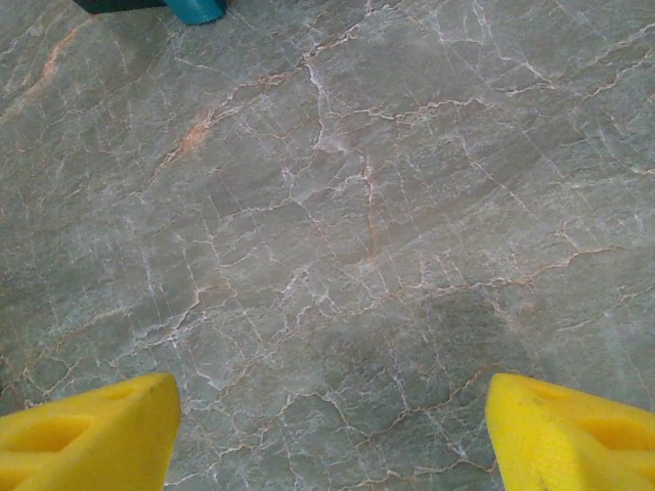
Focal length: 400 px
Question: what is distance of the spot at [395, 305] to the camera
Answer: 14.8 cm

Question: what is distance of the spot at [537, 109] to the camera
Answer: 14.3 cm

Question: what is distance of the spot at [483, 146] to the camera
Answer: 14.7 cm

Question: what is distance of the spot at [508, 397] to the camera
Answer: 8.3 cm

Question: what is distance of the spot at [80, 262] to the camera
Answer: 19.5 cm

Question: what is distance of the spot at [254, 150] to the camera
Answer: 17.5 cm

